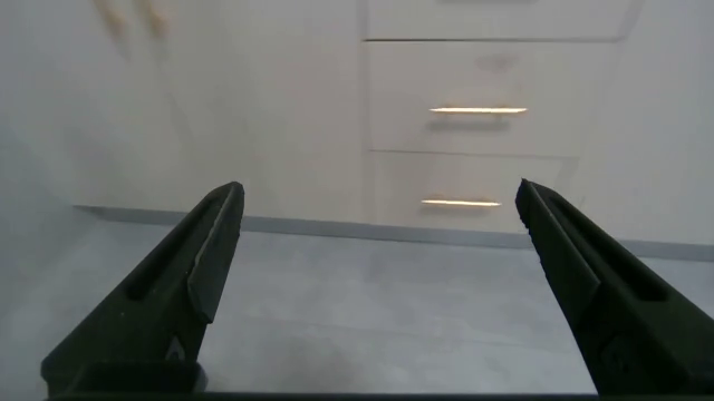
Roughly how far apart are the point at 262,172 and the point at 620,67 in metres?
0.702

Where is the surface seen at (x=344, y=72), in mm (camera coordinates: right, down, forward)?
(-21, -230, 646)

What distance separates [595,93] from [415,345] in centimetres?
58.2

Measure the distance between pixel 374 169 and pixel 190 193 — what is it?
474mm

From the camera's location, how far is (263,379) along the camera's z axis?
0.721 m

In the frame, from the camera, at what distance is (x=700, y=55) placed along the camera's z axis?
548mm

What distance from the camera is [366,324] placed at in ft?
2.631

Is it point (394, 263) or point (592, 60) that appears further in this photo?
point (394, 263)

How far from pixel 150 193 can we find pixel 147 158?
0.119 meters

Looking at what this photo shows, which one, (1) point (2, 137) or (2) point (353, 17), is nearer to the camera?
(2) point (353, 17)

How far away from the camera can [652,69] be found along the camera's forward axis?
1.871ft

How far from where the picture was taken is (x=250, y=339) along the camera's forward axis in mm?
790

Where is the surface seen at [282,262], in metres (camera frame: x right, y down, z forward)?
(-0.192, 0.161, 0.953)

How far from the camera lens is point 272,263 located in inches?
37.47

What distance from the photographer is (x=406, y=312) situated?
0.817 meters

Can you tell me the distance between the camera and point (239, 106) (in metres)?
0.719

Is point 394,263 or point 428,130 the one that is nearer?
point 428,130

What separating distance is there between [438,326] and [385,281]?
0.167m

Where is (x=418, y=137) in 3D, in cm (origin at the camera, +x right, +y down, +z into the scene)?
(12.4, -12.5, 70.9)

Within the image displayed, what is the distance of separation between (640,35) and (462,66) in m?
0.262

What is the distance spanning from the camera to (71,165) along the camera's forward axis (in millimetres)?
902
